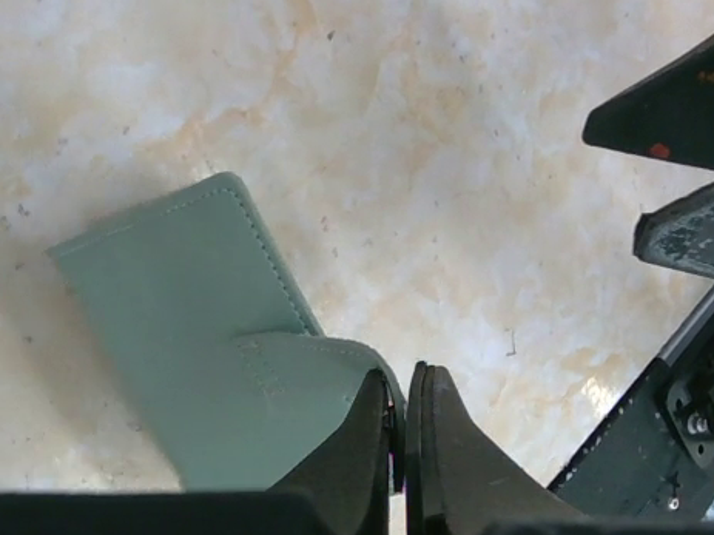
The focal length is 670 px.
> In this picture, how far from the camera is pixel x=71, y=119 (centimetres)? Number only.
25.1
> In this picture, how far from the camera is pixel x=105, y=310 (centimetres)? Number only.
24.7
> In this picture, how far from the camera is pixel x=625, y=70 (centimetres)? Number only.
39.5
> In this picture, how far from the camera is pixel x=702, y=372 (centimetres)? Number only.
41.7
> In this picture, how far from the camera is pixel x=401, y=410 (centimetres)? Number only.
12.2
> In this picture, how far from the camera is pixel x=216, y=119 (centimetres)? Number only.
27.6
